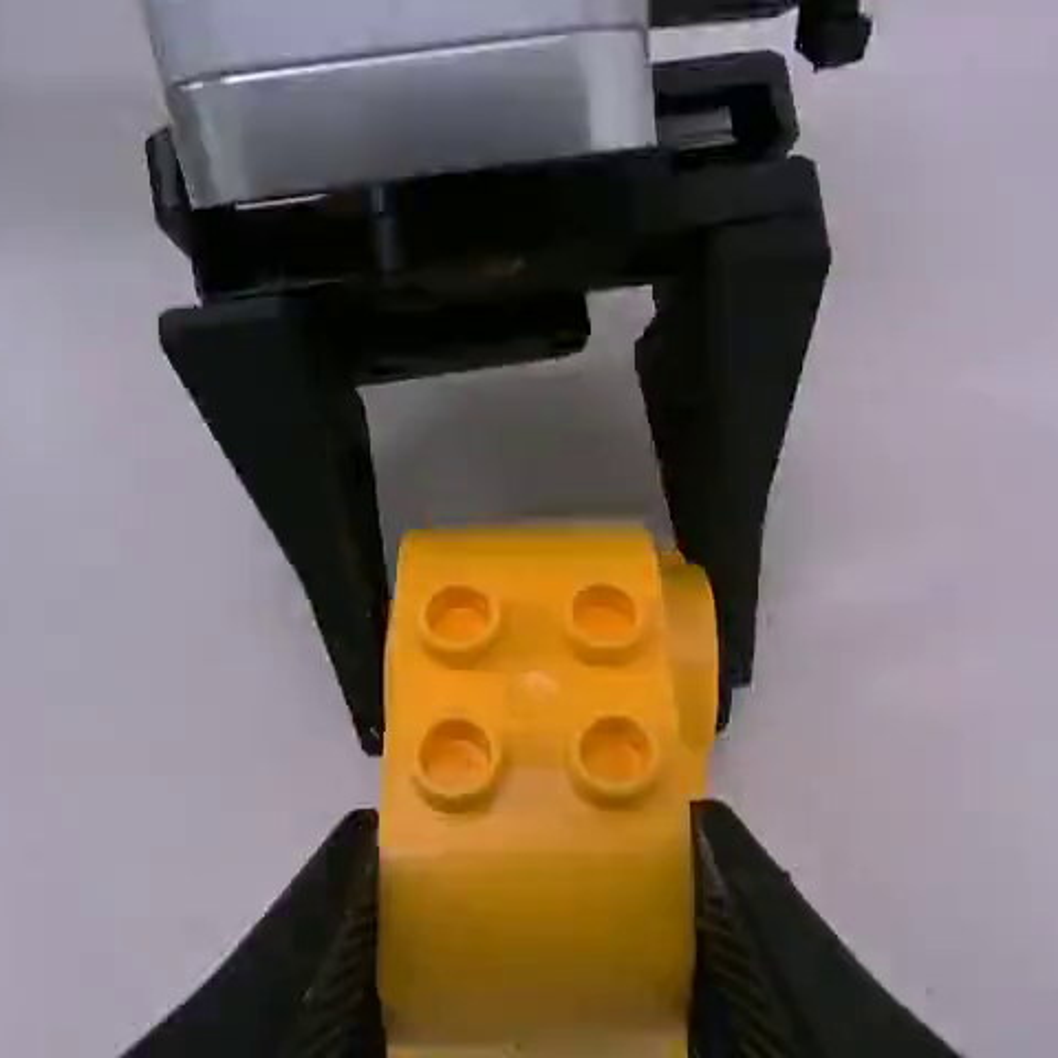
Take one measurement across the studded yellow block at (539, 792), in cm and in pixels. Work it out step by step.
Actual size ≈ 3.2 cm
Opposite edges: (383, 787), (692, 798)
Size in pixels = √((692 − 383)² + (798 − 787)²) = 309 px
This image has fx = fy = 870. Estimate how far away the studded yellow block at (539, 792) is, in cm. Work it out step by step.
Distance from the camera = focal length × actual size / size in pixels = 870 × 3.2 / 309 = 9.0 cm
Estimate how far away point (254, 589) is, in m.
0.189
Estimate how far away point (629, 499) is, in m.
0.199
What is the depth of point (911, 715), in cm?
16.8
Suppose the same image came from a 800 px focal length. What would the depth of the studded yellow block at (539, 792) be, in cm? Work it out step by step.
Distance from the camera = focal length × actual size / size in pixels = 800 × 3.2 / 309 = 8.3 cm
